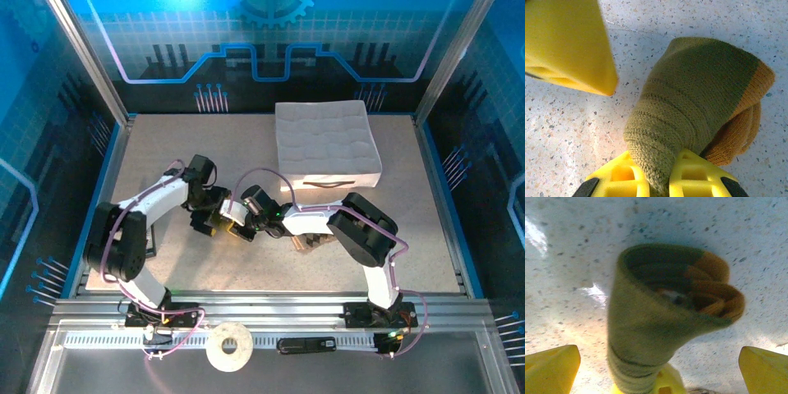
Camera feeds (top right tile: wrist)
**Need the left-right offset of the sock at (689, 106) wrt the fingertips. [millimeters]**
Close to 15 millimeters to the right.

